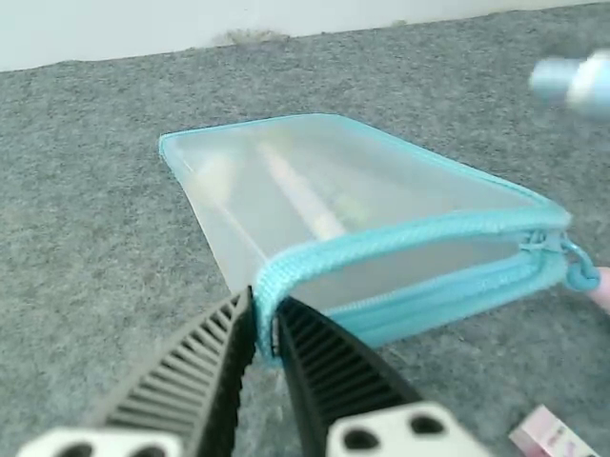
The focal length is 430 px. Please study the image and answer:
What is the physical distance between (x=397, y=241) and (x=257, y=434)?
0.404 ft

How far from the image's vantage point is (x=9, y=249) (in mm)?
278

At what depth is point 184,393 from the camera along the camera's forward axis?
0.08m

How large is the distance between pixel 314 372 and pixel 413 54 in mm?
386

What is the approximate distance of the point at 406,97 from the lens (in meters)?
0.36

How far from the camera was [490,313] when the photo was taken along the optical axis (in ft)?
0.73

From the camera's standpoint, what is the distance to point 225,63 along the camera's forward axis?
1.357 ft

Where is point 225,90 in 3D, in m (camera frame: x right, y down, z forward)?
(-0.070, -0.125, 0.384)

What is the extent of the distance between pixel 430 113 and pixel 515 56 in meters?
0.12

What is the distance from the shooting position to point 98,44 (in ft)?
1.39

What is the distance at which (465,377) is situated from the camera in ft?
0.67

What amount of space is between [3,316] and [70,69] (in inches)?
10.90

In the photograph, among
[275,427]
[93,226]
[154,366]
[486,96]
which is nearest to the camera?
[154,366]

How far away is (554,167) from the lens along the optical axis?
288 millimetres

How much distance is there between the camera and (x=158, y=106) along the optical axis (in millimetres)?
374

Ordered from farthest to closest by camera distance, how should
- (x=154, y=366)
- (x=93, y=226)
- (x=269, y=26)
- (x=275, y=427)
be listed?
(x=269, y=26)
(x=93, y=226)
(x=275, y=427)
(x=154, y=366)

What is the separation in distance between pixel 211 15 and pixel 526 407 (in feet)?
1.36

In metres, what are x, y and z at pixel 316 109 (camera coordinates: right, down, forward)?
(0.010, -0.101, 0.360)

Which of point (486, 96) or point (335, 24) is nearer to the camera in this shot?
point (486, 96)

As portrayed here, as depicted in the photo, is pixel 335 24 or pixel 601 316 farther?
pixel 335 24

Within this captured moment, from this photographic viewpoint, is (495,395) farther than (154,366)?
Yes

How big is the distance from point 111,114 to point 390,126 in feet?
0.77

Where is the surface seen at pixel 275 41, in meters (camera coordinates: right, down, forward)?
(-0.029, -0.192, 0.437)
